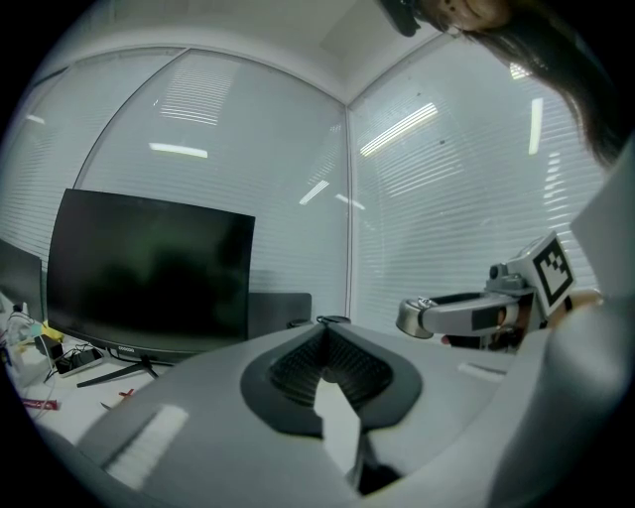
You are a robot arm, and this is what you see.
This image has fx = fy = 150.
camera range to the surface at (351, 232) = 750 mm
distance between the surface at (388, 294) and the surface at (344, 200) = 513 mm
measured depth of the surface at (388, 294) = 554 mm
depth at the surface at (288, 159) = 618 mm
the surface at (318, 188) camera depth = 692 mm
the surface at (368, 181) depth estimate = 701 mm
